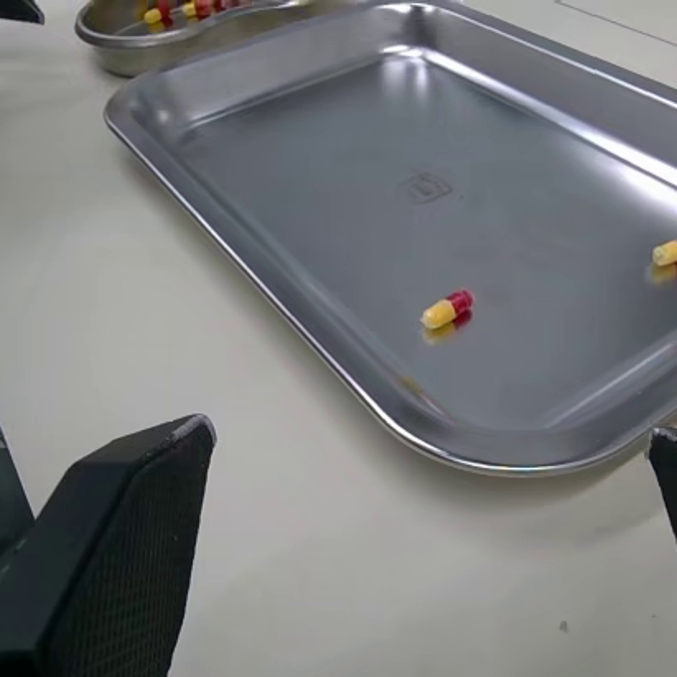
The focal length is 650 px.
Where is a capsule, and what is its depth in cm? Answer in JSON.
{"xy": [455, 305], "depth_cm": 22.8}
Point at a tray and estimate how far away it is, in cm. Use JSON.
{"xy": [386, 157], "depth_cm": 30.9}
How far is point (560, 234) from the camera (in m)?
0.261
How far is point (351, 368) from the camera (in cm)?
19.2
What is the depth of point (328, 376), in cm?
21.7
